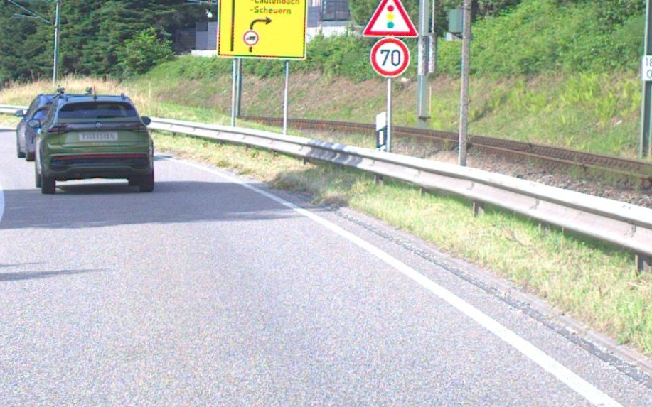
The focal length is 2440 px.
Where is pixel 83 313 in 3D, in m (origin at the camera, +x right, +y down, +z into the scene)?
(-1.58, 0.71, 15.88)

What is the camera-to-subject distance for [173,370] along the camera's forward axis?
1270 cm

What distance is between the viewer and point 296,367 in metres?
12.7

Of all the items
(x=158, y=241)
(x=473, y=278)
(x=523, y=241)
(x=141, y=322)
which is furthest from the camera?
(x=158, y=241)

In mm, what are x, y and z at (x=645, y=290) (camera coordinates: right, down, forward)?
(1953, 532, 15025)

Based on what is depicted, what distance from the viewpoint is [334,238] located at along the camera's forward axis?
2290cm

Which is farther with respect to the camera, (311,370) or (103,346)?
(103,346)

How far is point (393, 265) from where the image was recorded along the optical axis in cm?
1968

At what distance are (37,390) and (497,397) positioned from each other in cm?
225

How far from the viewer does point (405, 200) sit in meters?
27.2

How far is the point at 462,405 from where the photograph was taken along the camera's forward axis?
1138 centimetres

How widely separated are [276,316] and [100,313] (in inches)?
48.1

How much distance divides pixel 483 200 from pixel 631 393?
13111mm

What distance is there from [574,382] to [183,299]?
16.6 feet

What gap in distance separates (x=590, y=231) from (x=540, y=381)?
23.0 feet

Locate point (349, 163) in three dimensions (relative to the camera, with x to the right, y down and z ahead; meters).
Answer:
(0.34, -0.58, 35.81)

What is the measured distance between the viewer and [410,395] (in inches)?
463

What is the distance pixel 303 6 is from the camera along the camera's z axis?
5469 centimetres

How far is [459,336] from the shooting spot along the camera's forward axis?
1434cm

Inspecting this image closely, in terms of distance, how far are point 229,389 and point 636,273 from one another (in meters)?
4.76

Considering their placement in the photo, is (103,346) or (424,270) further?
(424,270)

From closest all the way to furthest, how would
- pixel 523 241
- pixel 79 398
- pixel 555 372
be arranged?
1. pixel 79 398
2. pixel 555 372
3. pixel 523 241
